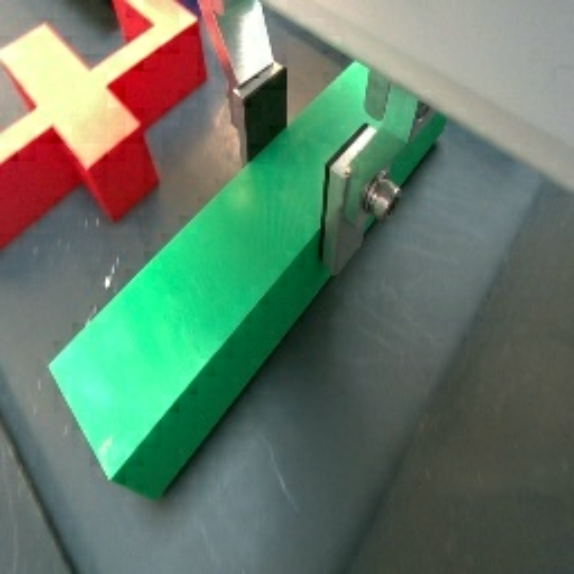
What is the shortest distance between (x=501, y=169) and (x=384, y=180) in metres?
0.11

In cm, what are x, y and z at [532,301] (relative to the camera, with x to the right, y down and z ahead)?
(9.7, 0.4, 13.3)

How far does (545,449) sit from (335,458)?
0.221ft

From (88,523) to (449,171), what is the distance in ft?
0.69

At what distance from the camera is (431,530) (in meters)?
0.10

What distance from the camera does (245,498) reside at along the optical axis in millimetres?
130

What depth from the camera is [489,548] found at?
3.59 inches

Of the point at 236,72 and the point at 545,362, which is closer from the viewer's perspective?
the point at 545,362

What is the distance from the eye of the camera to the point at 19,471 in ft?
0.41

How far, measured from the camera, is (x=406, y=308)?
0.523 feet

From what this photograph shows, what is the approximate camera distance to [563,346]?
113mm

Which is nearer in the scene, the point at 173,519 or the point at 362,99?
the point at 173,519

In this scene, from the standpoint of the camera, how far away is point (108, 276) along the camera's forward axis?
0.17 m

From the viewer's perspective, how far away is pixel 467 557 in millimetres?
93

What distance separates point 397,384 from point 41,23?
1.013ft

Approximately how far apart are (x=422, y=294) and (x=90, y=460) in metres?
0.15

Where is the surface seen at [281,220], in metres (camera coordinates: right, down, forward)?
(0.000, -0.020, 0.143)

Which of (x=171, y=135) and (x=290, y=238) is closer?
(x=290, y=238)

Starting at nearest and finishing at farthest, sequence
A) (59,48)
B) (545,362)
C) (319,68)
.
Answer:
(545,362) → (59,48) → (319,68)

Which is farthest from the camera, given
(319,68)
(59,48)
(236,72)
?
(319,68)

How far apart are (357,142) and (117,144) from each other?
0.11 m

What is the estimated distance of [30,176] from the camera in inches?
6.79

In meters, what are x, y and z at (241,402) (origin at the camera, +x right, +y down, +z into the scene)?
(-0.016, 0.036, 0.145)
